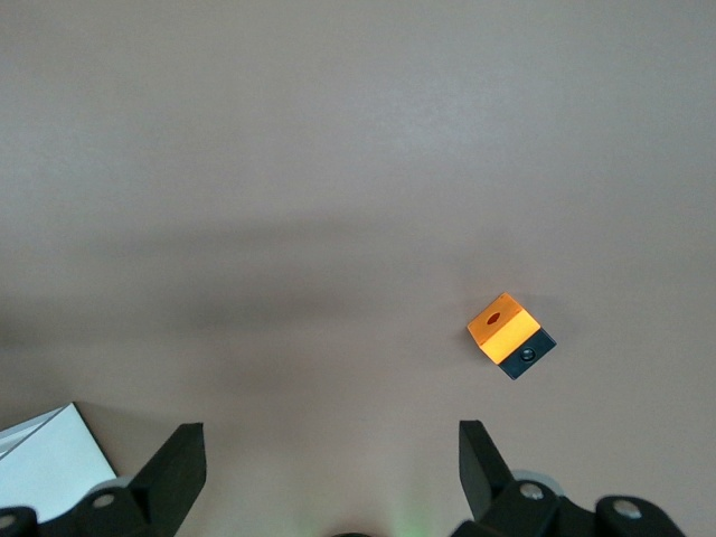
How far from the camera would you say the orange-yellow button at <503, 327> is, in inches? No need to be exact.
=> Approximately 21 inches.
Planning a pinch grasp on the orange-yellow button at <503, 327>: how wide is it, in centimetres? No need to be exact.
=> Around 7 centimetres, I'd say.
